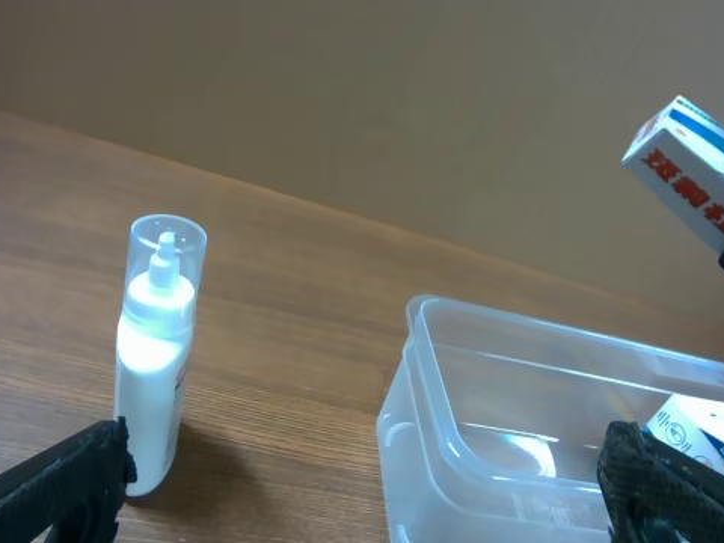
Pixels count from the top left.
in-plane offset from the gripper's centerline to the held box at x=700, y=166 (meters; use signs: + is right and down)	(0.134, -0.025)
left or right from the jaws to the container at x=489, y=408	right
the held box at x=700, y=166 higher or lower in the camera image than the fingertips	higher
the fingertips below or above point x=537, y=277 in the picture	below
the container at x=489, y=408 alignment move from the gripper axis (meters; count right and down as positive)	(0.088, 0.172)
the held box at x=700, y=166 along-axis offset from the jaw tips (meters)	0.123
